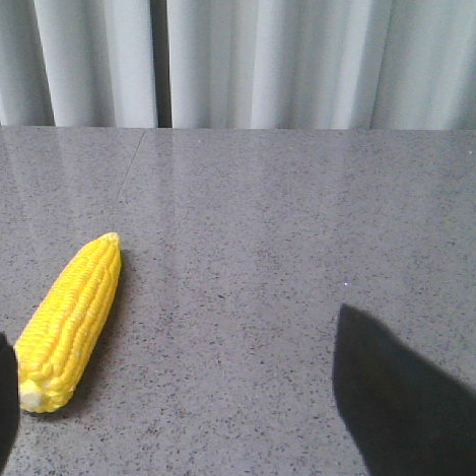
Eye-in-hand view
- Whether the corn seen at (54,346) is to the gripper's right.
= no
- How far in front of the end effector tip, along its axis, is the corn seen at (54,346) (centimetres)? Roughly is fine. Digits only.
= 17
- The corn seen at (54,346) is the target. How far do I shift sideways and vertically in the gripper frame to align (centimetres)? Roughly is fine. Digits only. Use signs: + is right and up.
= [-8, -11]
